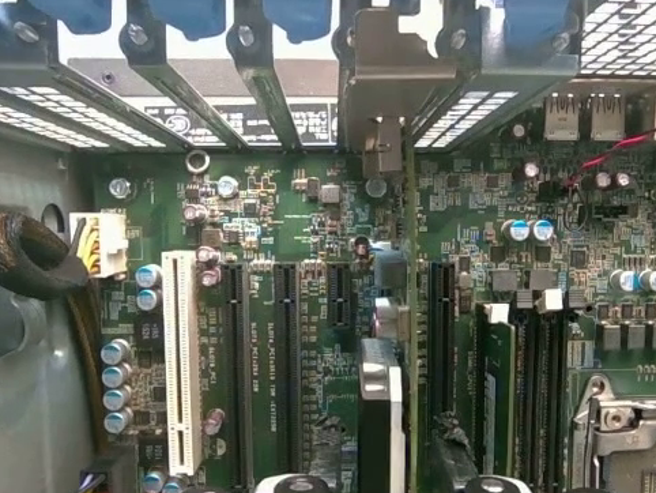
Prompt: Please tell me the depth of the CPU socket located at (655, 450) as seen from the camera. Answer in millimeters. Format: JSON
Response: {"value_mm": 212}

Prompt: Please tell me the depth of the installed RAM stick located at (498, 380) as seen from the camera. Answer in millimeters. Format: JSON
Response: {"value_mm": 195}

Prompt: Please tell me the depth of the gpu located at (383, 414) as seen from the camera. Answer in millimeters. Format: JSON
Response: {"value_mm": 139}

